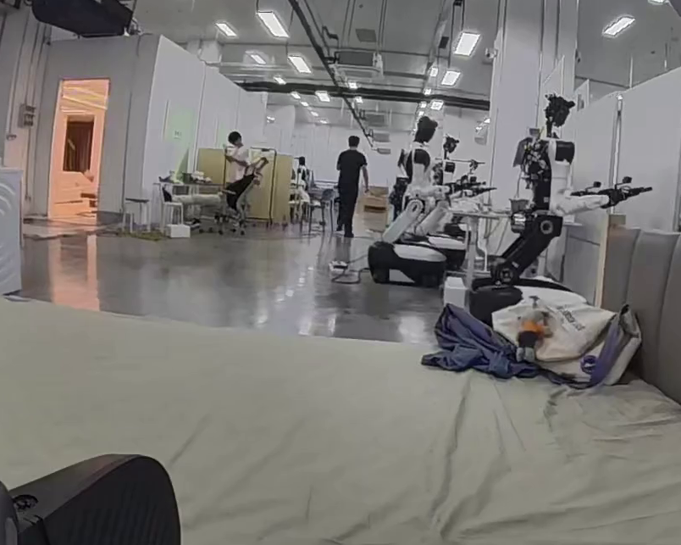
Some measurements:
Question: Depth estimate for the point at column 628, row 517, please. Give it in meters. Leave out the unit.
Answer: 0.483

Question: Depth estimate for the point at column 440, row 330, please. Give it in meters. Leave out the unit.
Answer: 1.218

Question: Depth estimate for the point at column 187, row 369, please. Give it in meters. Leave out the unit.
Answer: 0.956

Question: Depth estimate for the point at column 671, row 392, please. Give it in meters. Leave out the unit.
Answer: 0.799

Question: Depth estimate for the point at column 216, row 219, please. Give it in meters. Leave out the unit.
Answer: 6.918

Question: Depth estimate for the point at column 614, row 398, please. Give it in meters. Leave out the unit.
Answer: 0.837

